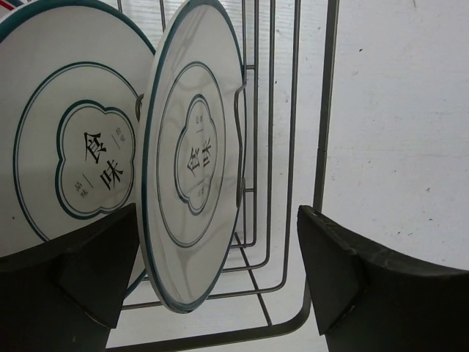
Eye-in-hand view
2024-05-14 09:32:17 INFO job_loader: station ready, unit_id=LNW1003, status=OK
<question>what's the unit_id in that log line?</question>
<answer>LNW1003</answer>
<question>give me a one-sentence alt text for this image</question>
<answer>Wrist-camera view of round patterned plates standing upright in a wire rack, with gripper fingers at the bottom of the frame.</answer>
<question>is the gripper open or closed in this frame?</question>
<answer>Open</answer>
<question>What direction, left or right, puts the gripper in line with the rack at (322, 146)?</question>
<answer>right</answer>
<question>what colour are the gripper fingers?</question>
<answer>The gripper fingers are black.</answer>
